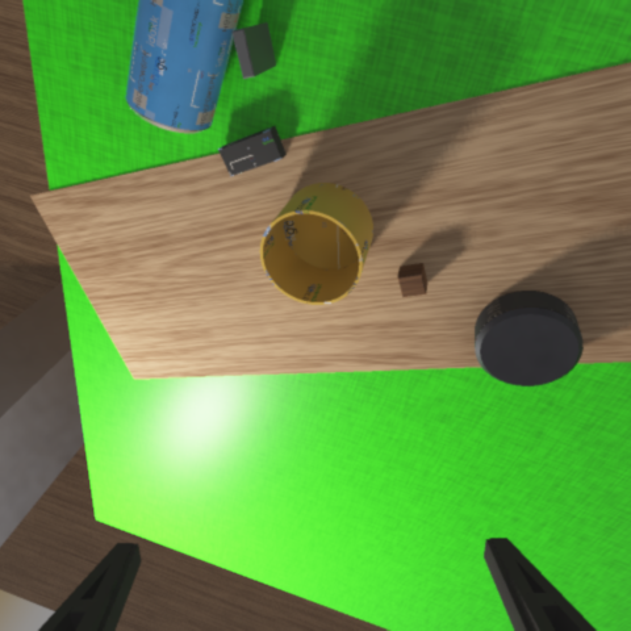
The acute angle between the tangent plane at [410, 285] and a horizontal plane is 0°.
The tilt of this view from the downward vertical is 37°.
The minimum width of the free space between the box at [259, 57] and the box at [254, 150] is 1.7in.
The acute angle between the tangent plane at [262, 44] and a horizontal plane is 90°.
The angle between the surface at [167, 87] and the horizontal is 15°.
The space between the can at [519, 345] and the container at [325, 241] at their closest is 4.6in.
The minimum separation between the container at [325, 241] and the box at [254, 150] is 1.2in.
